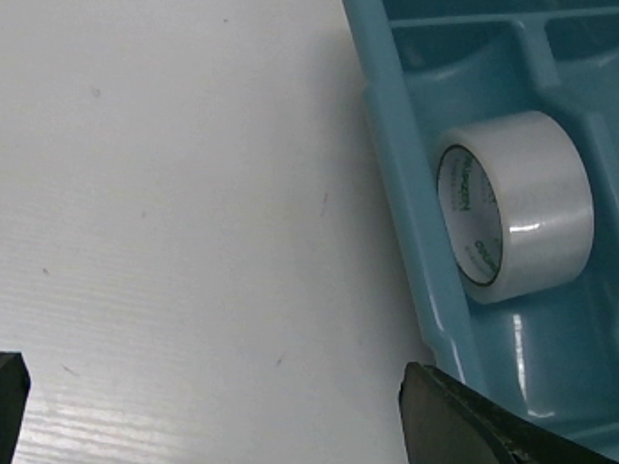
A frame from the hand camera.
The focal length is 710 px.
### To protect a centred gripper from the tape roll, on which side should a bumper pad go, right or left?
right

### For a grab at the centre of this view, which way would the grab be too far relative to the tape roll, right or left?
left

